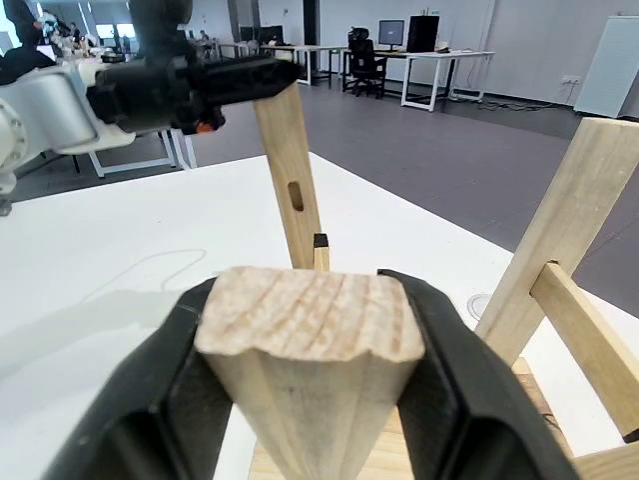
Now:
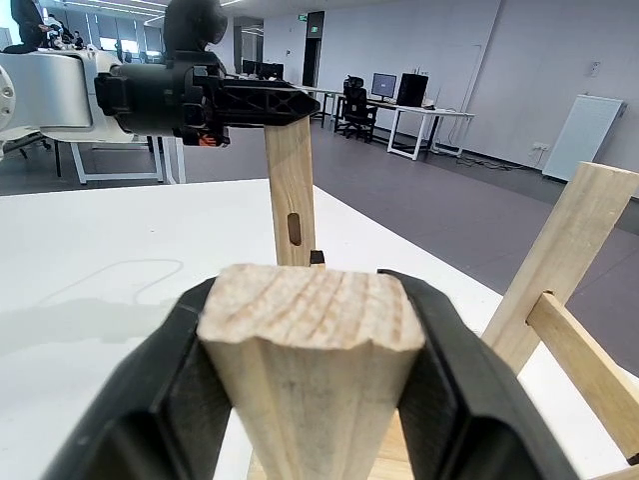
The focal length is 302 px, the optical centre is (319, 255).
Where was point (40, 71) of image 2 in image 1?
[37, 96]
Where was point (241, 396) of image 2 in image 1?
on the gripper
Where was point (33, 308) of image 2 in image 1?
[72, 305]
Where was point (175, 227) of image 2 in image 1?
[189, 216]
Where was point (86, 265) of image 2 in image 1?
[113, 261]
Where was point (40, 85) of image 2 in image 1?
[37, 107]
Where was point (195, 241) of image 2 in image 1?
[209, 228]
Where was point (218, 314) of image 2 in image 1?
on the gripper
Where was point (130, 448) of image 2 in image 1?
on the gripper
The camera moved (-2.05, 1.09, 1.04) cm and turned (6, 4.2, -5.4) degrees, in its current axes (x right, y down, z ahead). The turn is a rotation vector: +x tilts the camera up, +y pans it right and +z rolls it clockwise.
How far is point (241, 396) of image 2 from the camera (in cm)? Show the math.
Same point in image 1: it moves with the camera, so can't triangulate
Depth by eye ≈ 7.2 cm
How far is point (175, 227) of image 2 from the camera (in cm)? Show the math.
Same point in image 1: (189, 216)
Lens distortion: small
Corrected for the turn = (189, 216) rotated by (-6, -4.2, 5.4) degrees = (166, 234)
Shift in x = 166 − 175 = -9 px, too small to triangulate
Depth by eye ≈ 53.5 cm
